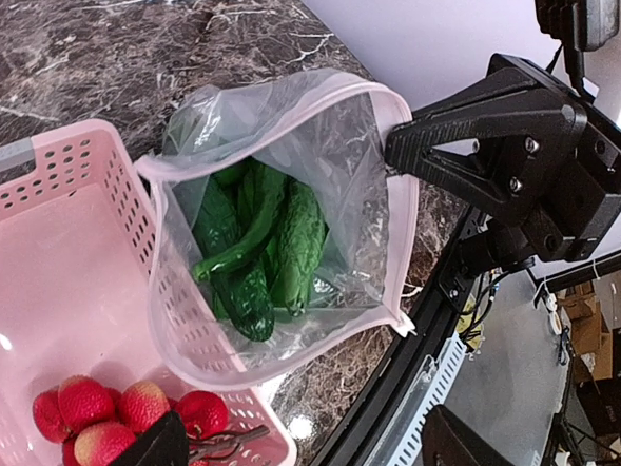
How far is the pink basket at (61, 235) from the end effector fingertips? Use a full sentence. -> The distance separating the pink basket at (61, 235) from the fingertips is 10.7 inches.
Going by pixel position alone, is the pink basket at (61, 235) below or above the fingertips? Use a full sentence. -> In the image, the pink basket at (61, 235) is above the fingertips.
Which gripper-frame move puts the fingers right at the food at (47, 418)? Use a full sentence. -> The three-part move needed to put the fingertips on the food at (47, 418) is 6.9 inches left, 4.0 inches down and 2.2 inches forward.
